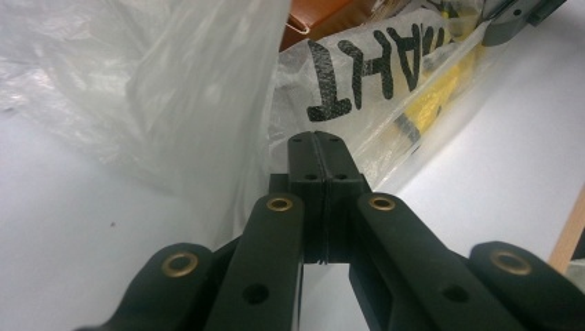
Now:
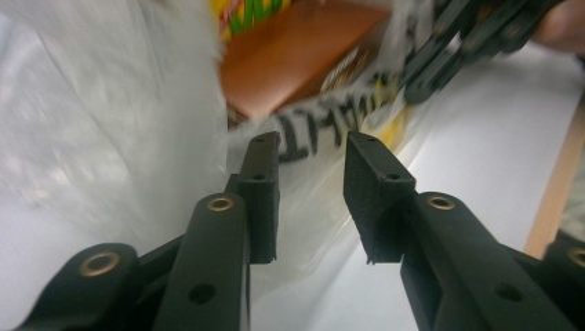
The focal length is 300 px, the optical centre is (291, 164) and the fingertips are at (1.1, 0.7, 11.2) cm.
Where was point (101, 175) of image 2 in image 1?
[95, 84]
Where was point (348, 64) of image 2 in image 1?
out of view
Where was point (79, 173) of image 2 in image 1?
[68, 78]
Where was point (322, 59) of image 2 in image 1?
out of view
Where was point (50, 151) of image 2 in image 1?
[29, 45]
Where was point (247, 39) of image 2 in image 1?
out of view
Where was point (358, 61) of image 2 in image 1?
out of view
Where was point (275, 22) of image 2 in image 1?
out of view
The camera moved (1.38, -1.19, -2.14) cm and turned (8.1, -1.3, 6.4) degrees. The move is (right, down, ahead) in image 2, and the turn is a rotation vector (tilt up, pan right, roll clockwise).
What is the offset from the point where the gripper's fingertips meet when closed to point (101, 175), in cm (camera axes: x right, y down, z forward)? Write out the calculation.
Same point in image 1: (95, 84)
Lens distortion: small
Without the rotation = (95, 84) rotated by (-8.1, 1.3, -6.4) degrees = (104, 150)
Disparity in y = 150 - 175 = -25 px
Pixels from centre = 150 - 164 = -14 px
Depth = (focal length * move down - pixels from centre * move ahead) / disparity = (300 * (-1.19) - (-14) * (-2.14)) / (-25) = (-357 - 29.96) / (-25) = -386.96 / (-25) = 15.5 cm
Right of the camera = (x - centre x) * depth / focal length = (101 - 291) * 15.5 / 300 = -9.8 cm
Down from the camera = (y - centre y) * depth / focal length = (175 - 164) * 15.5 / 300 = 0.6 cm
Offset = (right, down, depth) - fingertips = (-9.8, 0.6, 15.5) - (1.1, 0.7, 11.2) = (-10.9, -0.1, 4.3) cm
Between the fingers? no
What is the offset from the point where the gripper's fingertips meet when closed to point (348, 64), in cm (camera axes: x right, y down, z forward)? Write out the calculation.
Same point in image 1: out of view, so can't triangulate
Depth: about 18.3 cm
Right of the camera = (x - centre x) * depth / focal length = (348 - 291) * 18.3 / 300 = 3.5 cm
Down from the camera = (y - centre y) * depth / focal length = (64 - 164) * 18.3 / 300 = -6.1 cm
Offset = (right, down, depth) - fingertips = (3.5, -6.1, 18.3) - (1.1, 0.7, 11.2) = (2.4, -6.8, 7.1) cm
Between the fingers? no
